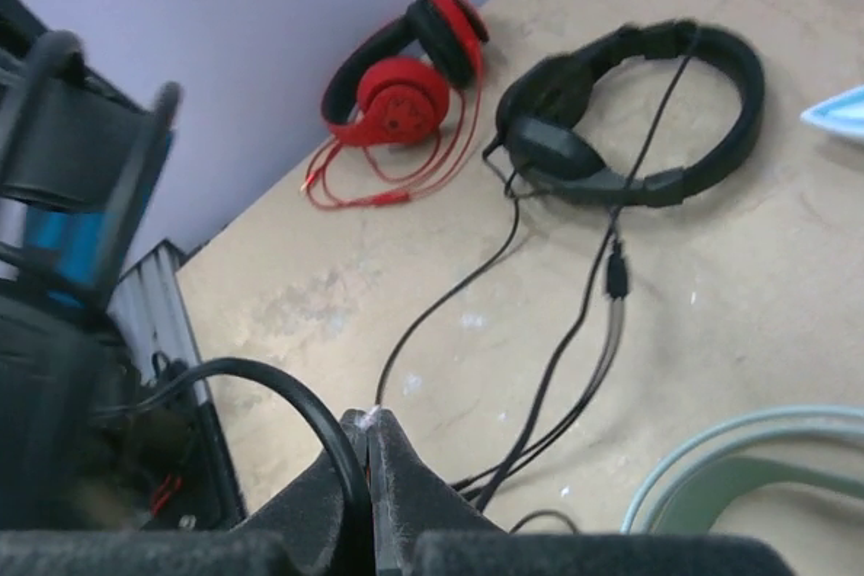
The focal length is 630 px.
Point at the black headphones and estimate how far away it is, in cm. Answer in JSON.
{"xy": [546, 99], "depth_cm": 50.2}
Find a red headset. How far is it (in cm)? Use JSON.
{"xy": [387, 98], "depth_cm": 56.7}
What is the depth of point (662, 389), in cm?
40.9
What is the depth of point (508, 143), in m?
0.498
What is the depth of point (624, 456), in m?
0.404
